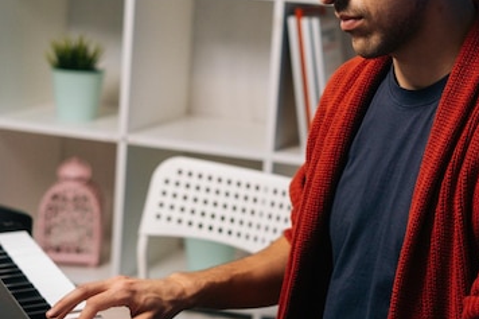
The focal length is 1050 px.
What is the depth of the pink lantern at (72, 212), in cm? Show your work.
Opposite edges: (73, 158), (66, 265)
Physical size ~ 28.5 cm
Apparent size = sqrt((73 - 66)**2 + (265 - 158)**2) = 107 px
Distance from the camera = focal length * physical size / apparent size = 1050 * 28.5 / 107 = 279.7 cm
